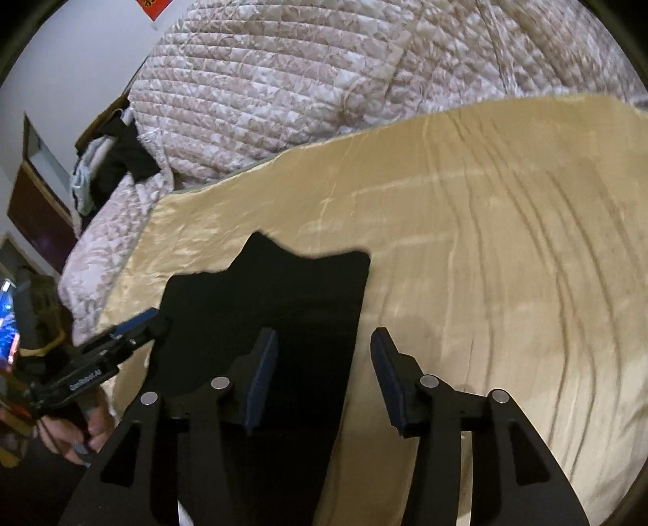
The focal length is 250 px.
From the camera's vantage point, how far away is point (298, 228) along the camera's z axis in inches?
9.51

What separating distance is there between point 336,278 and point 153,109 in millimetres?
665

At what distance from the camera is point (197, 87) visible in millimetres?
378

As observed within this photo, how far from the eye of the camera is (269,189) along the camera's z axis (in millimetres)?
341

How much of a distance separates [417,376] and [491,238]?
112mm

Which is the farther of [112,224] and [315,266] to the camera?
[112,224]

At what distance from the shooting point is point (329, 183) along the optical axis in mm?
270

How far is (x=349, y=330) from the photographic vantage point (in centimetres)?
14.3

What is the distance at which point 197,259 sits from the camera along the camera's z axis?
342mm

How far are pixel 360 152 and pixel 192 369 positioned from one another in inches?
11.74

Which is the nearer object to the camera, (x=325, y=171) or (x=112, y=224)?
(x=325, y=171)

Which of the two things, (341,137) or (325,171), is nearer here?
(325,171)

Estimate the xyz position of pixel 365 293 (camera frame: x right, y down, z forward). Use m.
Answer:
(0.028, 0.014, 0.158)

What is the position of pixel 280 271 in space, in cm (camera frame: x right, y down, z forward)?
(-3.2, 0.0, 19.2)

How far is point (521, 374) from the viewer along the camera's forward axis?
0.08m

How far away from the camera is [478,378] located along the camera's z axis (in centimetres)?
9.3

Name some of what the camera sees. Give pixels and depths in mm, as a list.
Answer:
- bedspread [486, 243]: 135 mm
- pants [267, 300]: 178 mm

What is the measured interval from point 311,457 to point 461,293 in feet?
0.40
